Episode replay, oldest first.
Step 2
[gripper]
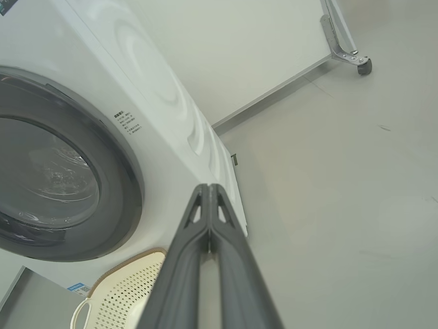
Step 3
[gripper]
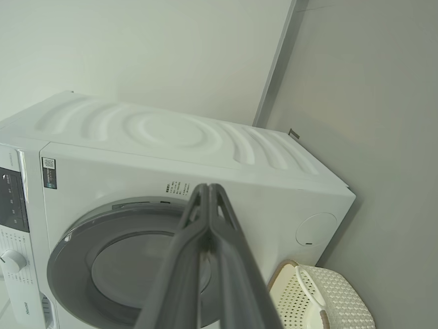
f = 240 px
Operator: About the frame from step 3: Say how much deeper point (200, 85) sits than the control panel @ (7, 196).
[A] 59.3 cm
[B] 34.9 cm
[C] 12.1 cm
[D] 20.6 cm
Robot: A
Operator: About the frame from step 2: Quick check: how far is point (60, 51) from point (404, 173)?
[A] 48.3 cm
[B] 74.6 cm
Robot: B
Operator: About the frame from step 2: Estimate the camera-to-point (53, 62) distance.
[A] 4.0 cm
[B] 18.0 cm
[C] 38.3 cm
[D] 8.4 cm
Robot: C
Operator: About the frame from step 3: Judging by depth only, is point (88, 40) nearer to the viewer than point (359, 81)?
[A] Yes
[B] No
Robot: B
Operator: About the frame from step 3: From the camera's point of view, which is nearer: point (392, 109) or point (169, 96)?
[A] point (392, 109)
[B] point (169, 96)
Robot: A
